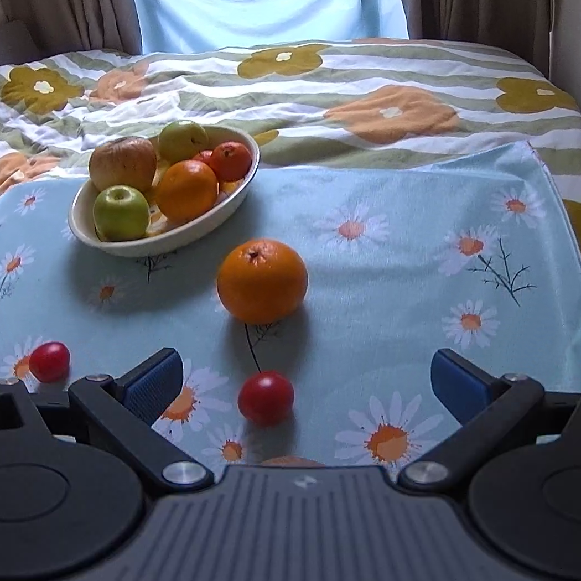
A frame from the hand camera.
- Can you confirm whether the large orange at pixel (x=263, y=276) is wider than 3 cm? Return a boolean.
= True
- Someone wants to drag the daisy-print blue cloth at pixel (x=462, y=253) to the large orange at pixel (x=263, y=276). Do they drag it right or left in the picture?
= left
